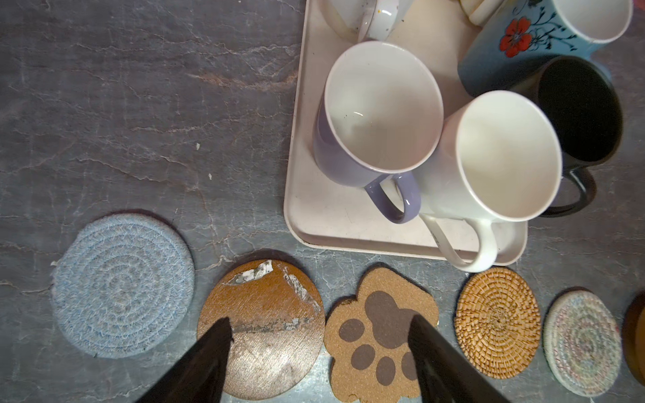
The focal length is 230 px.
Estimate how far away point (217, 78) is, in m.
0.225
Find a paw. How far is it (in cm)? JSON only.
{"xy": [377, 314], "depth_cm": 22.3}
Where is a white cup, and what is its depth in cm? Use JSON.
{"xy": [502, 157], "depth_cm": 17.6}
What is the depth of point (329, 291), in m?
0.224
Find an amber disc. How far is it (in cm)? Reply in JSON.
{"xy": [272, 324], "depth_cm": 20.1}
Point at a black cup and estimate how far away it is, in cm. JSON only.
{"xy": [579, 112], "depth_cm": 19.4}
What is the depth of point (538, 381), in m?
0.253
